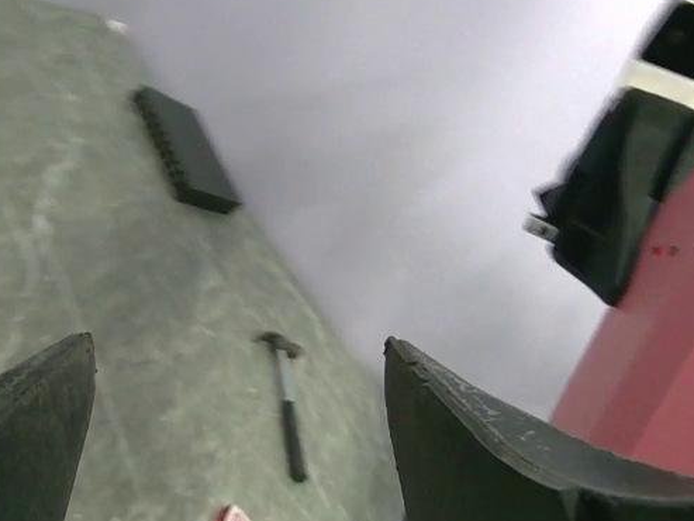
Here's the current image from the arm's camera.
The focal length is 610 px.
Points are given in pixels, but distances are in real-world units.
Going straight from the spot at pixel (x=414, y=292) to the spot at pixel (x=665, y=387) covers 628 mm.
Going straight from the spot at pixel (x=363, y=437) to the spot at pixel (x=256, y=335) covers 183 mm.
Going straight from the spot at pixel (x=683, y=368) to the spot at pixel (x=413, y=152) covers 616 mm.
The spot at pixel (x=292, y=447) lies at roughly 561 mm from the camera.
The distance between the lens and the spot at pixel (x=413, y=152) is 811 mm.
